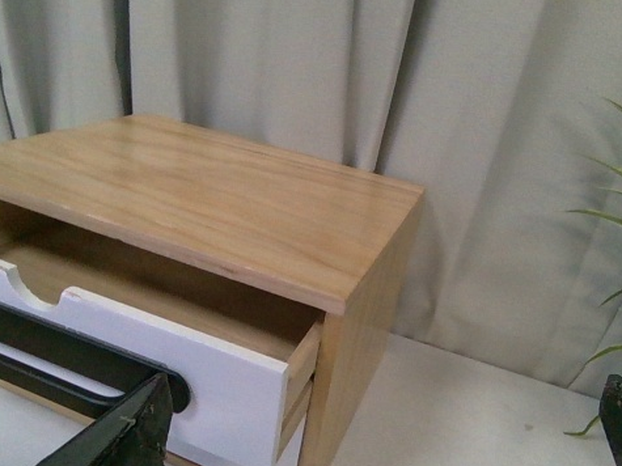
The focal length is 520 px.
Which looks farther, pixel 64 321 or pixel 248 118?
pixel 248 118

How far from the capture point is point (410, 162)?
54.6cm

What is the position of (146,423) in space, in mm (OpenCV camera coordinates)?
(-27, 32, 85)

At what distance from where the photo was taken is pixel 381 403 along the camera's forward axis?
537mm

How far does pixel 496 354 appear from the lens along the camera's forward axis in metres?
0.610

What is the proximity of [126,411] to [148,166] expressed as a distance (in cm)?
41.2

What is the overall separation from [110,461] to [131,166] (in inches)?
16.48

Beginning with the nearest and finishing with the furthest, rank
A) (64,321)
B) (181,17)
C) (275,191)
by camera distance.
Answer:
(64,321), (275,191), (181,17)

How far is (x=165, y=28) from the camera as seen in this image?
583mm

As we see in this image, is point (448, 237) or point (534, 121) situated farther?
point (448, 237)

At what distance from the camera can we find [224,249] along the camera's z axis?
0.346 meters

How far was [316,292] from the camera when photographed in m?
0.312

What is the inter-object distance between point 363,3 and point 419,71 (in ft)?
0.265

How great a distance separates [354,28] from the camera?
0.506 meters

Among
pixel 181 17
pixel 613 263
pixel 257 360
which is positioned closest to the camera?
pixel 257 360

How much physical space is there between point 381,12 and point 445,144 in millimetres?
138

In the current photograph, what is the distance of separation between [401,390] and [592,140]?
319 millimetres

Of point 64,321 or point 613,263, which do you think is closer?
point 64,321

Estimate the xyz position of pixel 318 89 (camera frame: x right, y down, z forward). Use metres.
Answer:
(0.008, -0.146, 0.544)

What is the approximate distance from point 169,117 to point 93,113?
0.103 metres

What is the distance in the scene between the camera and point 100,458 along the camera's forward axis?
73mm

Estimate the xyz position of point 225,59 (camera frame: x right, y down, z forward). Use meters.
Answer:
(-0.092, -0.188, 0.586)

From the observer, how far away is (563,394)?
58.6 cm
